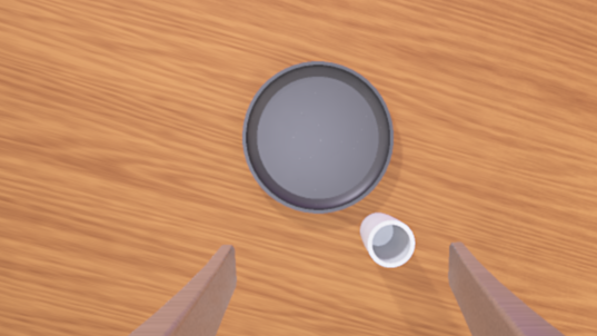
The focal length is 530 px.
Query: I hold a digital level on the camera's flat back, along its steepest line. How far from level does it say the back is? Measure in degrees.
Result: 3°
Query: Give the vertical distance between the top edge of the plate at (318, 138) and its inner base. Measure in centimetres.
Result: 0.8 cm
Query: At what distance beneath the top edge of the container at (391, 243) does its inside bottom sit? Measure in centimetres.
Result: 6.4 cm
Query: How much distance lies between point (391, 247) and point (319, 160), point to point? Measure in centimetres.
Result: 10.2 cm
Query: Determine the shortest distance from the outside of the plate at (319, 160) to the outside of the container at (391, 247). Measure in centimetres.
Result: 1.7 cm
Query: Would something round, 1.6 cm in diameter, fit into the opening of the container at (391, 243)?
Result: yes
